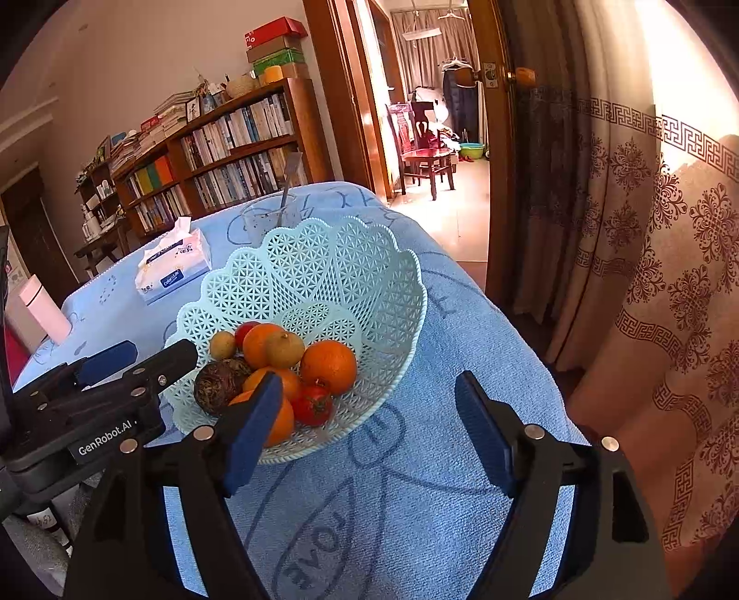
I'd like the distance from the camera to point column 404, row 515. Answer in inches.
Roughly 4.8 inches.
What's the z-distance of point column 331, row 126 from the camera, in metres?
I'd say 1.168 metres.
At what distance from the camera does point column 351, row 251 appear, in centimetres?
I'd estimate 25.2 centimetres.
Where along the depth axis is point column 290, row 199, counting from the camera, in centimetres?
The depth is 35.3 centimetres.
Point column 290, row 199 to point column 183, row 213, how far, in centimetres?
Just about 161.5 centimetres.
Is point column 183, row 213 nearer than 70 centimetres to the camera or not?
No.
